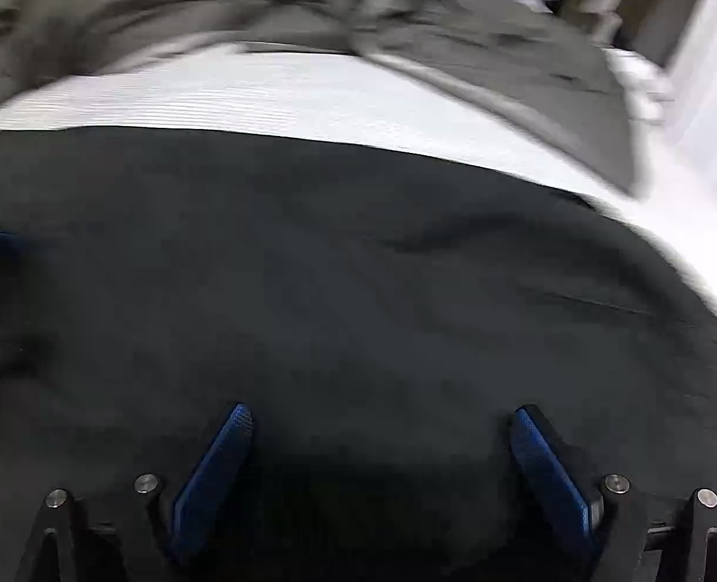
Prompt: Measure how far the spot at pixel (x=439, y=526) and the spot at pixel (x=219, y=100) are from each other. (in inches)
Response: 16.3

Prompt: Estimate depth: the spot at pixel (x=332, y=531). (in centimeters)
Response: 8.8

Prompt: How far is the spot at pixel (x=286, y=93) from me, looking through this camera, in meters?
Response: 0.356

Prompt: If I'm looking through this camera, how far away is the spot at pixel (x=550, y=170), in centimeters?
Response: 32.7

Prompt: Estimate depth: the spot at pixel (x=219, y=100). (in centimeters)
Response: 33.5

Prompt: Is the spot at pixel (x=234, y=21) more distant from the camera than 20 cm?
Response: yes

